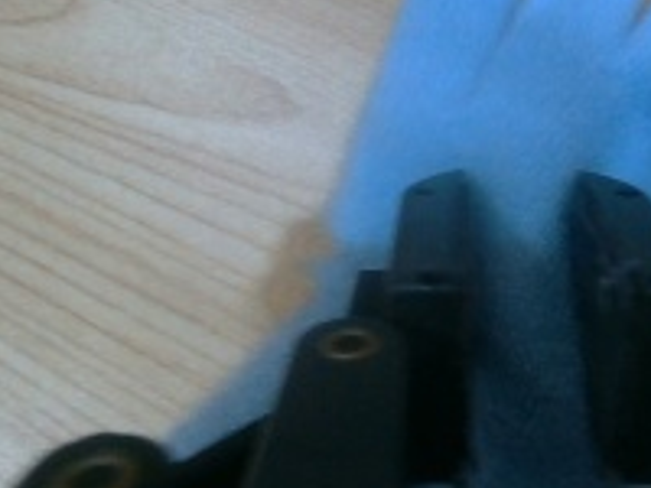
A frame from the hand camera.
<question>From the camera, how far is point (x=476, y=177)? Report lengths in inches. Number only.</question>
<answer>3.9</answer>
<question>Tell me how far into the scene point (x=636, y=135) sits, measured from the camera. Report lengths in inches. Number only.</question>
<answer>3.9</answer>
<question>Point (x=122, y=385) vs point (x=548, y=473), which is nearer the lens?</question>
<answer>point (x=548, y=473)</answer>
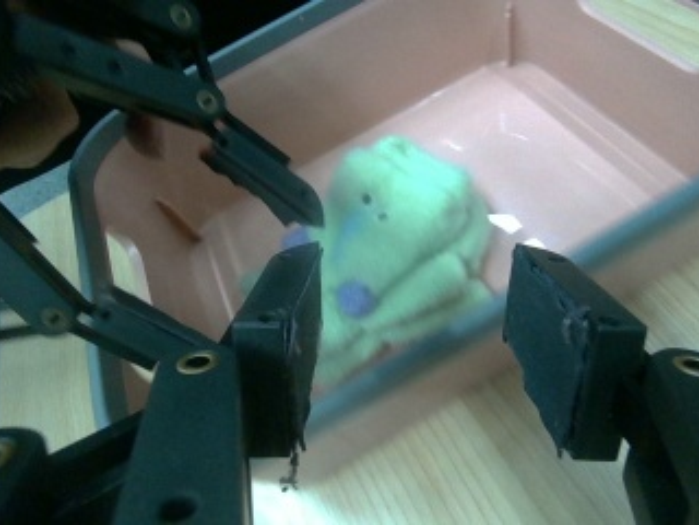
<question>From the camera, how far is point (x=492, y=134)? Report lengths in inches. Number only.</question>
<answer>10.8</answer>
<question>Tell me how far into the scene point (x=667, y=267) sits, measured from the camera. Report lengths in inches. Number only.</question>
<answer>7.8</answer>
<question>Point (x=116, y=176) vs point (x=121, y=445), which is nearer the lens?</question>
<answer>point (x=121, y=445)</answer>
